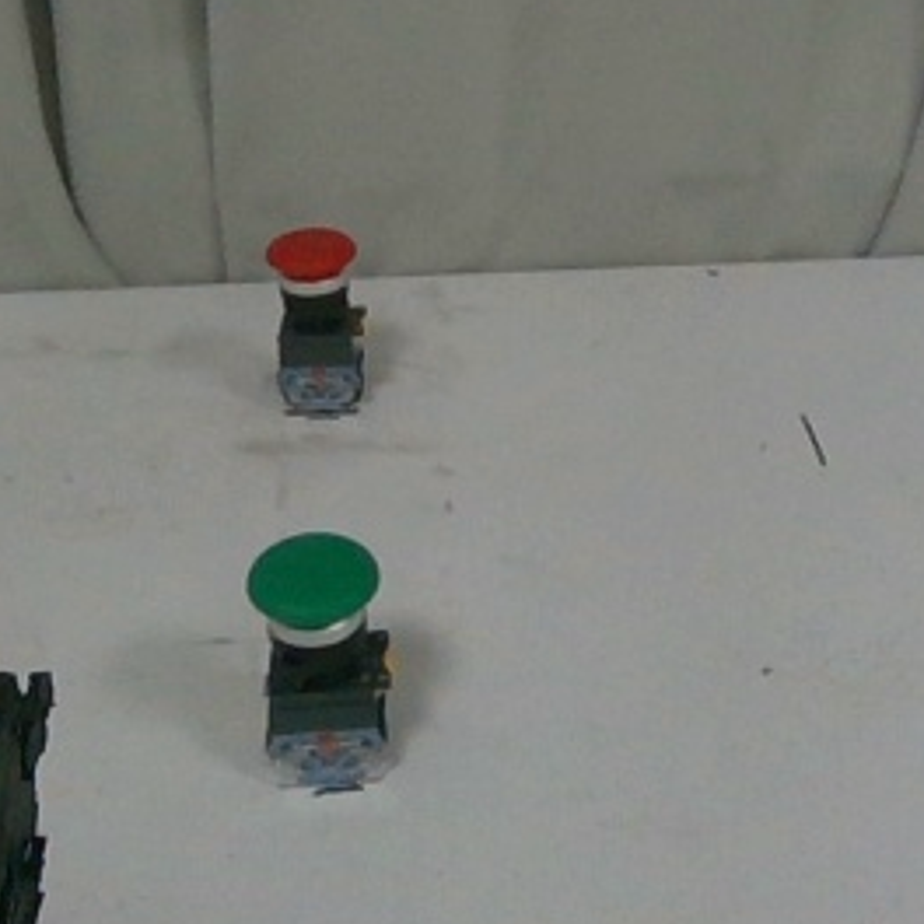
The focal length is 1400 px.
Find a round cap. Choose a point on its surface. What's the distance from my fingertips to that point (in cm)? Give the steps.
Where the fingertips would meet: at (549, 679), depth ≈ 10.0 cm
Round cap: at (309, 579), depth ≈ 40.1 cm
Ahead = object depth - fingertip depth = 40.1 - 10.0 = 30.1 cm
Right of the fingertips ≈ -4.5 cm
Down from the fingertips ≈ 3.9 cm
Straight-line distance = √(ahead² + right² + down²) = √(30.1² + (-4.5)² + 3.9²) = 30.7 cm
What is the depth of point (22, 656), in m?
0.49
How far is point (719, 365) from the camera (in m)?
0.64
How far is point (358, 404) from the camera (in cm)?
61.6
